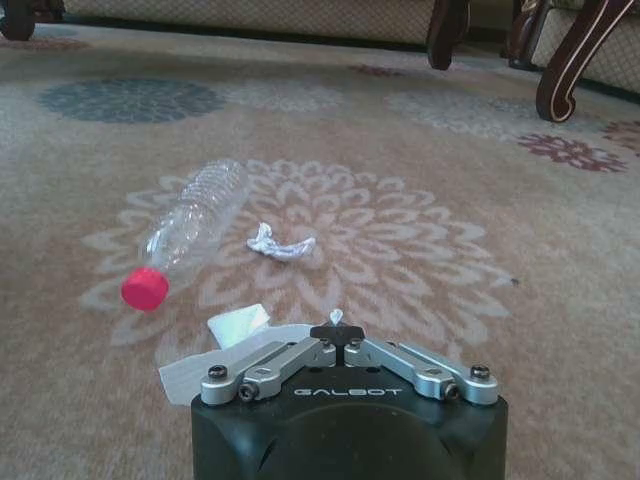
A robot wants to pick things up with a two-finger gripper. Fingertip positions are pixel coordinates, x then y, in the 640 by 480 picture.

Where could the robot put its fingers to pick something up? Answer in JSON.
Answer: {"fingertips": [[169, 209], [240, 218]]}

